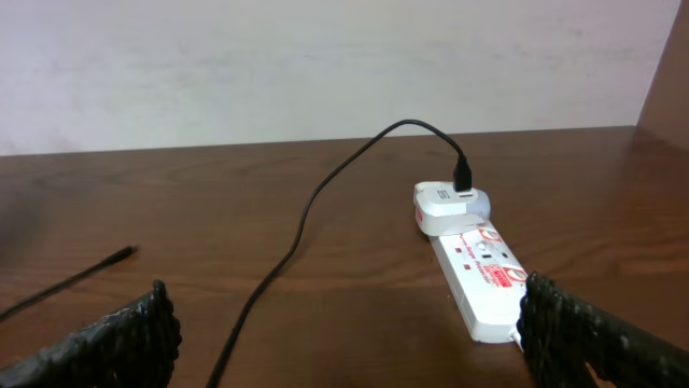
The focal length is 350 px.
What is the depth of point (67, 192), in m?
0.502
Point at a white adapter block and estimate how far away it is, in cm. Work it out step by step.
Pixel: (484, 273)
Opposite edges: (467, 232), (513, 339)
Apparent size = √((513 − 467)² + (339 − 232)²) = 116 px
Physical size ≈ 10.5 cm
Depth = focal length × physical size / apparent size = 350 × 10.5 / 116 = 31.7 cm
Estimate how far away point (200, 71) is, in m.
0.552
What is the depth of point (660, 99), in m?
0.580
